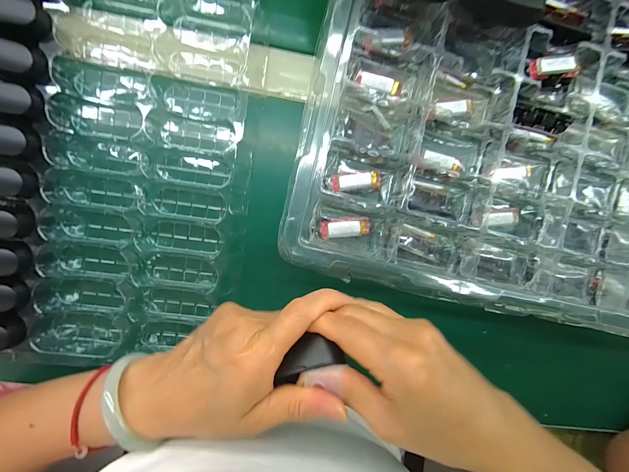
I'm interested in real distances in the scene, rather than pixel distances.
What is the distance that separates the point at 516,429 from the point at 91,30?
0.434 metres

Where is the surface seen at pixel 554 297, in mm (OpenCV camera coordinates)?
(227, 58, 280)

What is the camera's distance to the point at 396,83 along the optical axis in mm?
260

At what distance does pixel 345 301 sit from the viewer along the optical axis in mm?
201

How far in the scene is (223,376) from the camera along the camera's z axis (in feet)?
0.543

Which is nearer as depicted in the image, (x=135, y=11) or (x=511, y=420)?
(x=511, y=420)

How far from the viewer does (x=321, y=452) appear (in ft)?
0.657

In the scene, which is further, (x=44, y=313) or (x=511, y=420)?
(x=44, y=313)

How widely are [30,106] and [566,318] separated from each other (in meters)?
0.486

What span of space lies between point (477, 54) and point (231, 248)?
31.0cm

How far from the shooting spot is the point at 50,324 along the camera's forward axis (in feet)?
0.879

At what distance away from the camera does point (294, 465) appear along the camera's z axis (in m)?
0.189

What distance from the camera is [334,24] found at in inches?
8.73

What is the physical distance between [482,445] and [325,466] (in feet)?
0.318

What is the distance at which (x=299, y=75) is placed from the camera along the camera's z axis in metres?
0.281

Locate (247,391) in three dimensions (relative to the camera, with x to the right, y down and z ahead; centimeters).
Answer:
(-3.7, 8.6, 16.4)

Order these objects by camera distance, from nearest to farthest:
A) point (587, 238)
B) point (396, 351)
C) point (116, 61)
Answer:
point (396, 351), point (116, 61), point (587, 238)

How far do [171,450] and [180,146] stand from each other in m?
0.234

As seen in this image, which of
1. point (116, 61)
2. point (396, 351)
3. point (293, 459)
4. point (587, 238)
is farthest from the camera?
point (587, 238)

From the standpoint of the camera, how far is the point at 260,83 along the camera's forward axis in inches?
10.64

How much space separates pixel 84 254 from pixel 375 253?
0.270 metres

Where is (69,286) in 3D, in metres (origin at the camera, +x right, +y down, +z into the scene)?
(-0.229, 0.047, 0.277)

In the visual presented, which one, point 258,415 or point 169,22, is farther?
point 169,22
